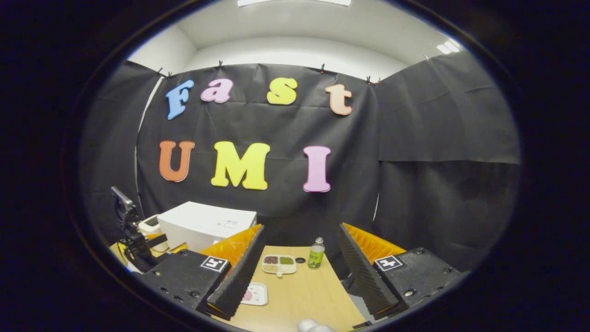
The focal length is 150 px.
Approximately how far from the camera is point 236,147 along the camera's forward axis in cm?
86.7

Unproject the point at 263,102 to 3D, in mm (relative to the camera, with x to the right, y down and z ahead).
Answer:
(-234, -520, 897)

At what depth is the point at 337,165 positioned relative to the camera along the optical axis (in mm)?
932

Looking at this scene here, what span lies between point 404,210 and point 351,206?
36.6cm

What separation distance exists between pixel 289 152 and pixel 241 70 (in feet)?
2.77

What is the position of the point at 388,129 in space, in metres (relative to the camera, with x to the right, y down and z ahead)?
(0.646, -0.321, 0.873)

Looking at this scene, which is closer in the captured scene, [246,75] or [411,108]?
[411,108]

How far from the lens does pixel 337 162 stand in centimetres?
93.0

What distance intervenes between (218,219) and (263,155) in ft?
1.66

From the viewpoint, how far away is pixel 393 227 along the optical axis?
2.347ft

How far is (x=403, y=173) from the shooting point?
0.73m

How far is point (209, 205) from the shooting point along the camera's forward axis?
0.81m

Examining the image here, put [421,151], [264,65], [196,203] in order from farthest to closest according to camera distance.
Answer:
1. [264,65]
2. [196,203]
3. [421,151]

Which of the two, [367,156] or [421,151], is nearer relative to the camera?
[421,151]

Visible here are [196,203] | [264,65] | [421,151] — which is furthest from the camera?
[264,65]

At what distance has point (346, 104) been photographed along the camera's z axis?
98.0 cm

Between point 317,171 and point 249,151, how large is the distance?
456 mm

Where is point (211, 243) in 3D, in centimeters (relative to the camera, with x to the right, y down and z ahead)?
(-32.9, 32.0, 42.3)

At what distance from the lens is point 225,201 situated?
32.89 inches

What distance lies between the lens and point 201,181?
0.80m

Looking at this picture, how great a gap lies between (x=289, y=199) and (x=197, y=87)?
3.951 feet

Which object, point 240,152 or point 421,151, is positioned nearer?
point 421,151

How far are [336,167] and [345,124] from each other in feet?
1.16
